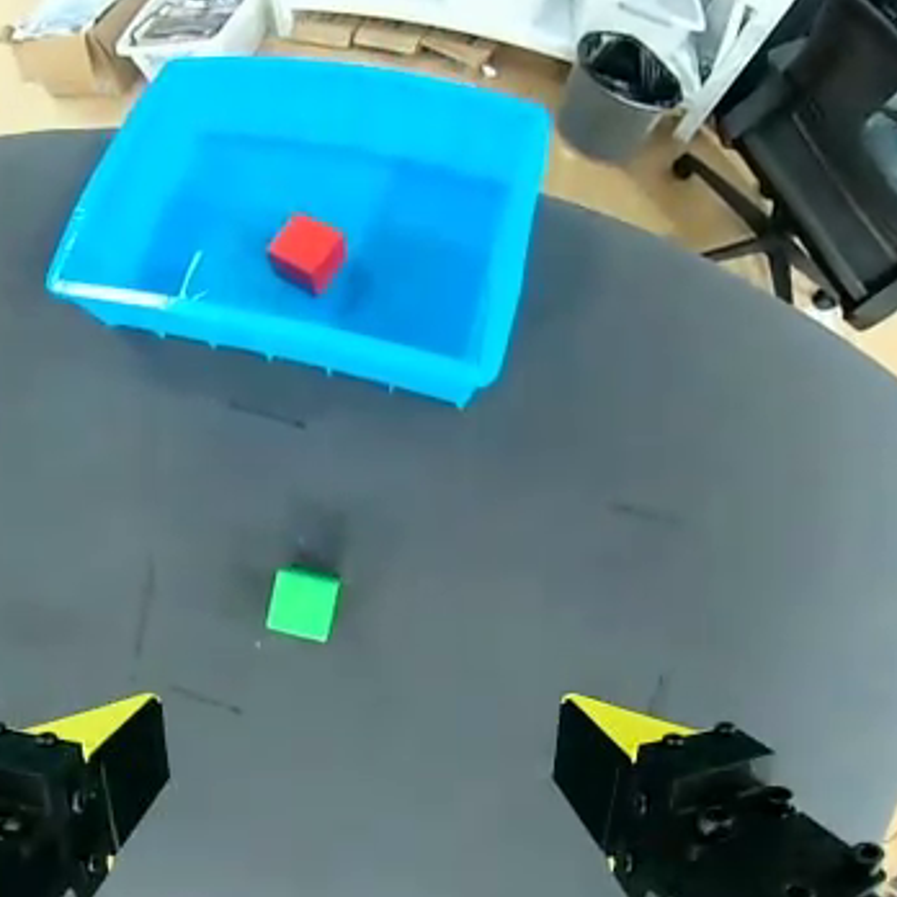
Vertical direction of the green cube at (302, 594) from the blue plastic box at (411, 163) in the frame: down
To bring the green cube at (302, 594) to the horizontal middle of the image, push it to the right.
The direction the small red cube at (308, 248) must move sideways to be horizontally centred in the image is right.
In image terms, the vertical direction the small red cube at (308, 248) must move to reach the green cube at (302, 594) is down.
